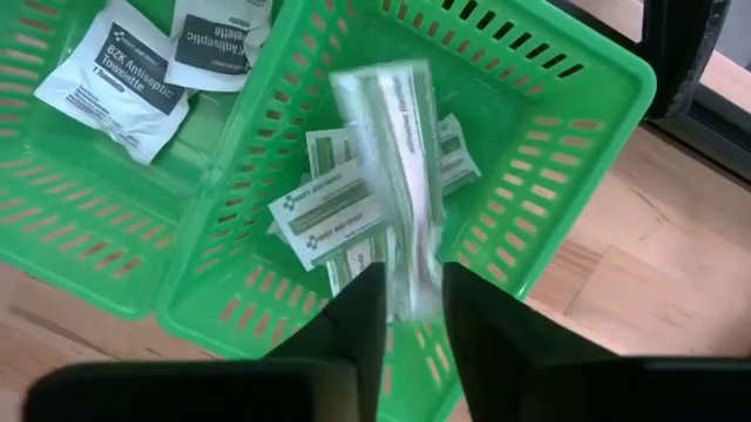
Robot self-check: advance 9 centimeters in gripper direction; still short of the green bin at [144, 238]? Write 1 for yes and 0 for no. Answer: 0
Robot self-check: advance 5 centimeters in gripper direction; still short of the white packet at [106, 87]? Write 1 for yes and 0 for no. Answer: 1
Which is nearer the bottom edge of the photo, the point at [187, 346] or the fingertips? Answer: The point at [187, 346].
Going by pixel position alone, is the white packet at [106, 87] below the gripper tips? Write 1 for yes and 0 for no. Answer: 0.
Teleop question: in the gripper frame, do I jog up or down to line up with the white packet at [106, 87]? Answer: Up.
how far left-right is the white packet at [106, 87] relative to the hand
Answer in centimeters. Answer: 13 centimeters to the left.
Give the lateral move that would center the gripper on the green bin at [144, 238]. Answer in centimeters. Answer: 11 centimeters to the left.
